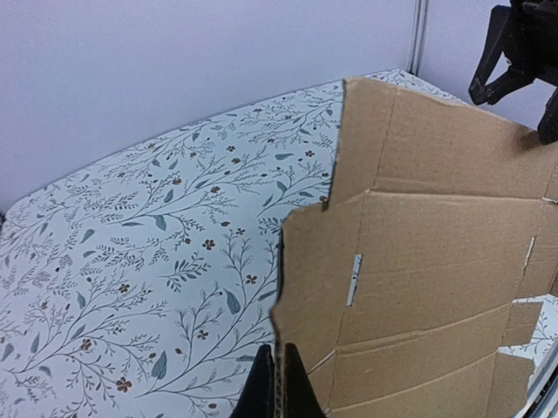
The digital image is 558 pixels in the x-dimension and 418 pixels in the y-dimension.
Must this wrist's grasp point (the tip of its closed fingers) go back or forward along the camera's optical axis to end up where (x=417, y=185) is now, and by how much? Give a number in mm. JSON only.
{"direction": "forward", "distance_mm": 50}

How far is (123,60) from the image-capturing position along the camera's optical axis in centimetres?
45.7

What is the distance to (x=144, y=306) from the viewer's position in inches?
12.68

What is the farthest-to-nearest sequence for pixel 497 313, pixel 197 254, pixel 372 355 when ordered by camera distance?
1. pixel 197 254
2. pixel 497 313
3. pixel 372 355

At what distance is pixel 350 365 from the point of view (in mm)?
164

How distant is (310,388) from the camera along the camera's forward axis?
6.7cm

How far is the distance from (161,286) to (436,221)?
12.33 inches

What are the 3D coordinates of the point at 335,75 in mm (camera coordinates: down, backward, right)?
(-336, -713, 153)

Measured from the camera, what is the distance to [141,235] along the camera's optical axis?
0.399m

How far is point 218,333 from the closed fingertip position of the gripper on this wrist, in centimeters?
23.2

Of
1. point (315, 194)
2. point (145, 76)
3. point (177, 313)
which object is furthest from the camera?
point (145, 76)

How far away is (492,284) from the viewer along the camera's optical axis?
0.601 ft

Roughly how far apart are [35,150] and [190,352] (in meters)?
0.504

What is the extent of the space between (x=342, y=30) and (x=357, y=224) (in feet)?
2.213

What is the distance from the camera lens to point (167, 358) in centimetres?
27.7

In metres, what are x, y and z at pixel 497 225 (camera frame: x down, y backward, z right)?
(0.014, -0.162, 0.149)

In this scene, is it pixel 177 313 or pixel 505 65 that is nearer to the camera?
pixel 177 313

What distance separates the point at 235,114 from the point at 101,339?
1.637 ft

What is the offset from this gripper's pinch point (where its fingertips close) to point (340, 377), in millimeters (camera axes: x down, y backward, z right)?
(57, -72, 41)

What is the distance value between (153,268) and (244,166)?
0.737 feet

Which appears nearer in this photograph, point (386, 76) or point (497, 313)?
point (497, 313)

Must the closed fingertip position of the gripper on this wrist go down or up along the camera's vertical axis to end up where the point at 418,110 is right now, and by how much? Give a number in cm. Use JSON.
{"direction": "up", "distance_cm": 9.8}

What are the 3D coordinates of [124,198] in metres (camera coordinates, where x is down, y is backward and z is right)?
(-0.010, -0.455, -0.255)

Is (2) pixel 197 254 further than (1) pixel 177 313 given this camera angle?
Yes

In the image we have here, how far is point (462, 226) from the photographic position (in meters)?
0.157

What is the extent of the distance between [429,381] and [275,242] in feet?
0.809

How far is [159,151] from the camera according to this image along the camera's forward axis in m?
0.542
